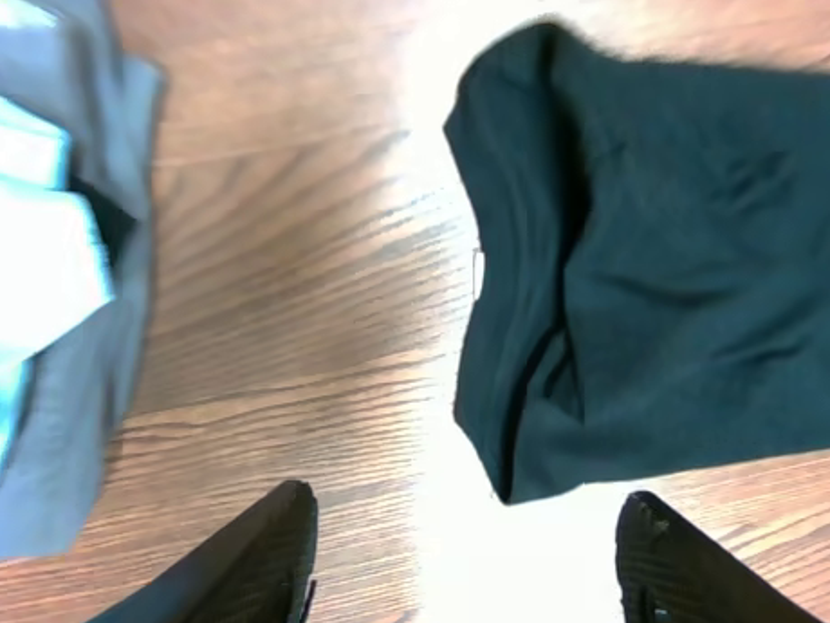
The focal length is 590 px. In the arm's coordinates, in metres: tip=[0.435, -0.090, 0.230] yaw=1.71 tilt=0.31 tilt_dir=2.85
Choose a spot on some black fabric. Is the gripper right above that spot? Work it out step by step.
Black fabric: pixel (764, 230)
Spot straight below the gripper: (413, 290)
Error right in the image ≈ 0.203 m
Error up in the image ≈ 0.035 m
Image right, in the arm's axes = (cos(yaw), sin(yaw)) = (cos(1.71), sin(1.71)) = (-0.139, 0.990)
Image up, in the arm's axes = (-sin(yaw), cos(yaw)) = (-0.990, -0.139)
Move = error right × image right + error up × image up = 0.203 × (-0.139, 0.990) + 0.035 × (-0.990, -0.139) = (-0.063, 0.196) m
New position = tip + move = (0.435, -0.090) + (-0.063, 0.196) = (0.372, 0.106) m
Distance to move = √((-0.063)² + 0.196²) = 0.206 m
Lined up (within 0.02 m)? 0.206 ≥ 0.02, so no
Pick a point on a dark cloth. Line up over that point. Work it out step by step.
Dark cloth: pixel (58, 67)
Spot straight below the gripper: (413, 290)
Error right in the image ≈ -0.143 m
Error up in the image ≈ 0.100 m
Image right, in the arm's axes = (cos(yaw), sin(yaw)) = (cos(1.71), sin(1.71)) = (-0.139, 0.990)
Image up, in the arm's axes = (-sin(yaw), cos(yaw)) = (-0.990, -0.139)
Move = error right × image right + error up × image up = -0.143 × (-0.139, 0.990) + 0.100 × (-0.990, -0.139) = (-0.079, -0.155) m
New position = tip + move = (0.435, -0.090) + (-0.079, -0.155) = (0.356, -0.245) m
Distance to move = √((-0.079)² + (-0.155)²) = 0.174 m
Already lined up (within 0.02 m)? 0.174 ≥ 0.02, so no
